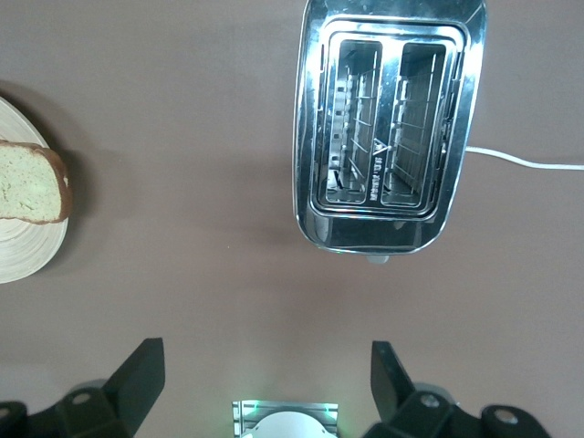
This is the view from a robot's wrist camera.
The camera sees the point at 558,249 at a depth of 53.4 centimeters.
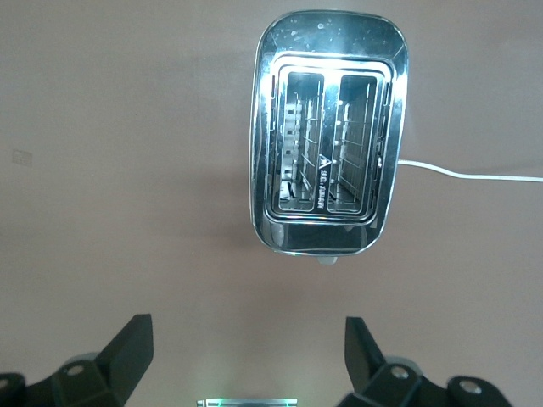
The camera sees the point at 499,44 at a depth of 48.2 centimeters.
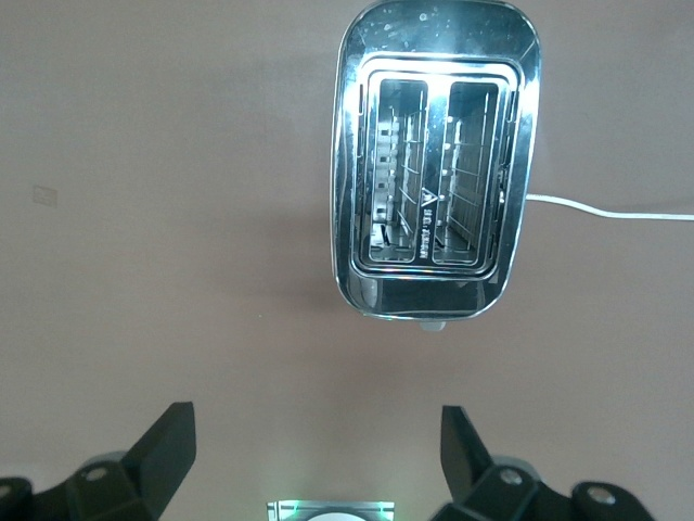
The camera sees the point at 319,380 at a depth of 58.3 centimeters.
